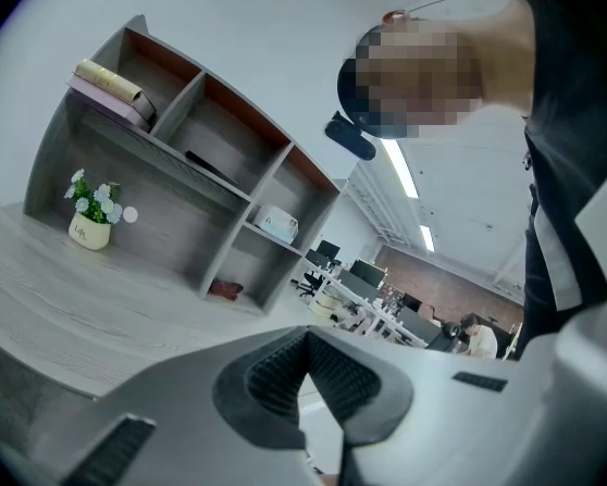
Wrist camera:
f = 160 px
For this image, is pixel (326, 171) less than 1 meter away from the camera? Yes or no?
Answer:
yes
Compute the norm of the vector from pixel (326, 171) to pixel (188, 153). I need it in m. Tell me briefly.
Answer:
The Euclidean distance from pixel (326, 171) to pixel (188, 153) measures 0.517 meters.
From the camera's point of view, is pixel (408, 277) or pixel (289, 154) farther away? Tell me briefly.
Answer:
Checking pixel (289, 154) against pixel (408, 277), the farther from the camera turns out to be pixel (408, 277).
How much further from the lens than pixel (191, 328) is pixel (324, 194) in m? Tell me briefly.
Answer:
The depth of pixel (324, 194) exceeds that of pixel (191, 328) by 0.325 meters.
What's the distance to pixel (334, 234) from the camera position in m? Tell me briefly.
Answer:
In this image, the depth of pixel (334, 234) is roughly 4.334 meters.
What distance is pixel (188, 153) from the camera at in m? Tell me briefly.
Answer:
The depth of pixel (188, 153) is 0.305 meters.
